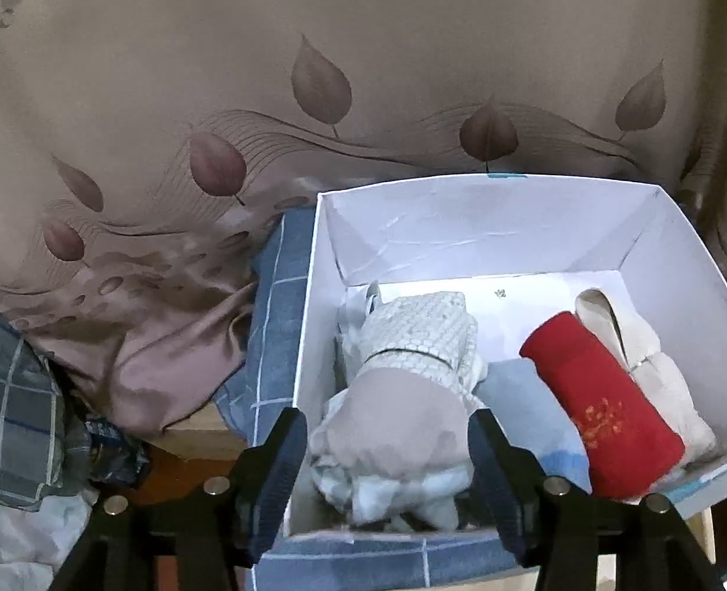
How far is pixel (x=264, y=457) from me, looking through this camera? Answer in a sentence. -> Pixel (x=264, y=457) sits 0.085 m from the camera.
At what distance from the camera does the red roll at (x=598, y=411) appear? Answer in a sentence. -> The camera is separated from the red roll at (x=598, y=411) by 0.169 m.
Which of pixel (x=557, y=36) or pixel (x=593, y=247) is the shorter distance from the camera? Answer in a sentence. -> In the comparison between pixel (x=557, y=36) and pixel (x=593, y=247), the closer to the camera is pixel (x=557, y=36).
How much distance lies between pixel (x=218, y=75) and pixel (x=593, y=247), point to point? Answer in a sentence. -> The distance separating pixel (x=218, y=75) and pixel (x=593, y=247) is roughly 0.377 m.
